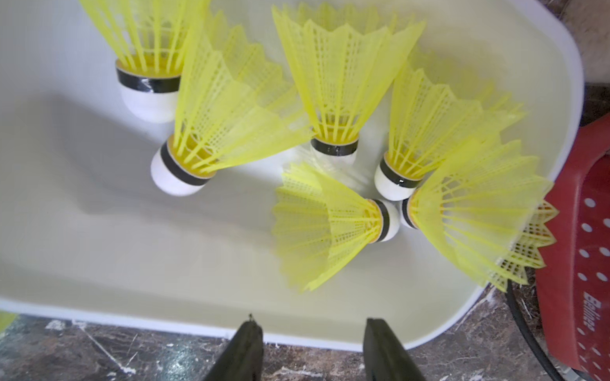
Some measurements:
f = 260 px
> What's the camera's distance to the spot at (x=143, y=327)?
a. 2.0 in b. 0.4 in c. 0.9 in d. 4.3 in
d
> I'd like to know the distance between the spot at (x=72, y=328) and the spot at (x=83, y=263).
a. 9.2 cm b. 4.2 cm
a
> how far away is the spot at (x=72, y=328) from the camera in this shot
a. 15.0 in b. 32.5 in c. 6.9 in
c
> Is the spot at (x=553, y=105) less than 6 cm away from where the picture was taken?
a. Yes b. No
b
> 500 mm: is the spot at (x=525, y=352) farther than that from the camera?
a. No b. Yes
a
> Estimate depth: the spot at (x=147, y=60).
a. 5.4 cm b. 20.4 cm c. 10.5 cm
c
